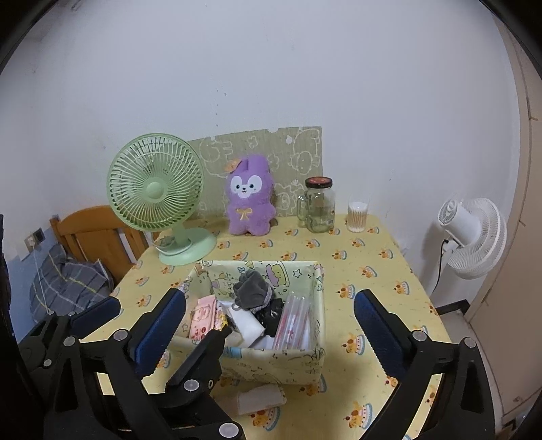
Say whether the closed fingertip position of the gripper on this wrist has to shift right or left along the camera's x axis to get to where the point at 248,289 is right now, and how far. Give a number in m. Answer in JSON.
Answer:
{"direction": "left", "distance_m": 0.029}

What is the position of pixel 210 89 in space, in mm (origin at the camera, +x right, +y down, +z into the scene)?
(-173, -421, 493)

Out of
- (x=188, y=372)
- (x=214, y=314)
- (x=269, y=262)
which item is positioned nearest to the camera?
(x=188, y=372)

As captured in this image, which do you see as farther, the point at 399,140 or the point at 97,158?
the point at 97,158

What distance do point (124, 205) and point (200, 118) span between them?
354mm

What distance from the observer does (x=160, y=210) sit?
1.270 feet

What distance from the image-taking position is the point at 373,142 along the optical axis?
21.05 inches

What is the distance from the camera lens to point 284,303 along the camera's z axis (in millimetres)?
293

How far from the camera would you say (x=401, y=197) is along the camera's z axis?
604 millimetres

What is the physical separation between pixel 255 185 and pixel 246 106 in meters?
0.239

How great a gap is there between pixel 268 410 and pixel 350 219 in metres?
0.497

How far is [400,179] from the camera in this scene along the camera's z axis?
57.6 cm

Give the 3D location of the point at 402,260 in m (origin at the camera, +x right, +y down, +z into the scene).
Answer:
(0.308, 0.066, 0.409)

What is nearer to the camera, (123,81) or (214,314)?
(214,314)

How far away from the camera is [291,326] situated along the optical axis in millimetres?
255

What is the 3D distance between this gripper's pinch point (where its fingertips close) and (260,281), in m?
0.164

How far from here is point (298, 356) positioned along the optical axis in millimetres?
173

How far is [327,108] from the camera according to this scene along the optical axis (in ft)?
1.651

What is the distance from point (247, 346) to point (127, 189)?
36.6 cm

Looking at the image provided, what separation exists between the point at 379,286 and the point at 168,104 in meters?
0.755

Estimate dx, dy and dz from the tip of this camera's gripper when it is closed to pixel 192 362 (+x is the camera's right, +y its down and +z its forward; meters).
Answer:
(-0.035, 0.021, -0.055)

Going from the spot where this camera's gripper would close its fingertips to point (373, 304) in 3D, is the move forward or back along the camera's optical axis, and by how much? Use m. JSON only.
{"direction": "back", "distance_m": 0.040}

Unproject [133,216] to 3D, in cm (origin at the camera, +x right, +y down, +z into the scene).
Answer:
(-28.8, -3.3, 37.5)

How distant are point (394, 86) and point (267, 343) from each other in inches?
29.02

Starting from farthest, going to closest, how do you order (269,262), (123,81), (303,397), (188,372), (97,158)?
1. (97,158)
2. (123,81)
3. (269,262)
4. (303,397)
5. (188,372)

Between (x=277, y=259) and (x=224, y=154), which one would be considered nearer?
(x=277, y=259)

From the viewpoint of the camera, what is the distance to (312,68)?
1.468 ft
